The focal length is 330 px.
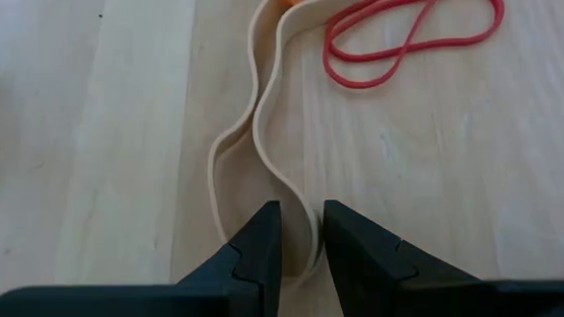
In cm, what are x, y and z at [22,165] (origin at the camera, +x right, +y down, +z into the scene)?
(-10.9, 0.3, 13.2)

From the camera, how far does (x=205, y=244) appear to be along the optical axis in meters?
0.118

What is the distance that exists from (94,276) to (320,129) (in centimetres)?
10.0

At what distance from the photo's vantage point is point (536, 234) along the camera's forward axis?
0.102m

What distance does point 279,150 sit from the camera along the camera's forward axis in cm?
12.6

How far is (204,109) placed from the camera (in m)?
0.134

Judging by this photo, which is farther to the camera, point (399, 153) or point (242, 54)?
point (242, 54)

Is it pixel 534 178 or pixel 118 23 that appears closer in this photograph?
pixel 534 178

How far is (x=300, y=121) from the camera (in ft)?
0.420

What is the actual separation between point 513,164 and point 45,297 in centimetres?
12.5

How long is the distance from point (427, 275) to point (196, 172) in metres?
0.091

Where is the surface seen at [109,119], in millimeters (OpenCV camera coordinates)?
(-74, -17, 136)

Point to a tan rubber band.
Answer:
(259, 120)

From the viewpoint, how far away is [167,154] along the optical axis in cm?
13.0

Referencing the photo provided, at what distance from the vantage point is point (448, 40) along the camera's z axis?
0.401 feet

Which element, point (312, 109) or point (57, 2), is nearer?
point (312, 109)

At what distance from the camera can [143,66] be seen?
0.142m

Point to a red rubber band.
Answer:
(411, 22)

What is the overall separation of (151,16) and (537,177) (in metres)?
0.163
